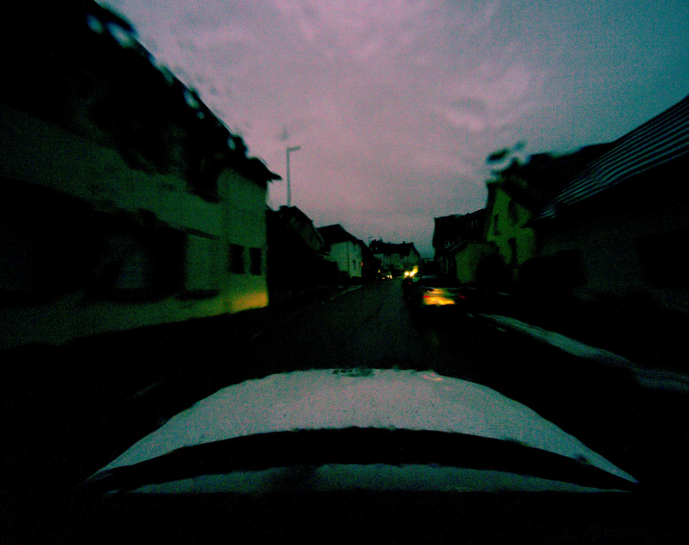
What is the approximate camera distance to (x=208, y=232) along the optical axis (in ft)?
26.0

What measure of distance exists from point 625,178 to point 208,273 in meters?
11.1

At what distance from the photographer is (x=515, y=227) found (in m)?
15.4

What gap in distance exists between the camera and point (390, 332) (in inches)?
266

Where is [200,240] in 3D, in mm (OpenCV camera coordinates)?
(-4426, -901, 7654)

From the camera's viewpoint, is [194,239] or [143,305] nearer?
[143,305]

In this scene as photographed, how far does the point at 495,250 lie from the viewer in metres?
19.7

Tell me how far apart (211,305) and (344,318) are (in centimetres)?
423

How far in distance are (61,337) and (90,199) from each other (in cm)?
252

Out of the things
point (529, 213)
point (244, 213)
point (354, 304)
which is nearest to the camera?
point (244, 213)

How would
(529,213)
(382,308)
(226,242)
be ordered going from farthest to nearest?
1. (529,213)
2. (382,308)
3. (226,242)

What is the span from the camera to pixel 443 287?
9153 millimetres

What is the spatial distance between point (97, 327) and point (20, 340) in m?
1.02

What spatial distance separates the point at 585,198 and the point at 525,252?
7359mm

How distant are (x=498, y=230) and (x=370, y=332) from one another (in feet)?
55.8

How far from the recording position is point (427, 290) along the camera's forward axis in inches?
366

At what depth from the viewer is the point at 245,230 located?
32.5ft

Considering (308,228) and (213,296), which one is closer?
(213,296)

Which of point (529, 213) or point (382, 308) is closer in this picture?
point (382, 308)

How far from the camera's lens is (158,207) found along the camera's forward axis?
6.30 metres

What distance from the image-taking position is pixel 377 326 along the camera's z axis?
7519 mm

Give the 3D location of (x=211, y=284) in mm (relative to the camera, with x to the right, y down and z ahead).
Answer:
(-4289, 397, 8016)

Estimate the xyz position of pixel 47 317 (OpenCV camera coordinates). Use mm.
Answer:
(-5004, 767, 4280)
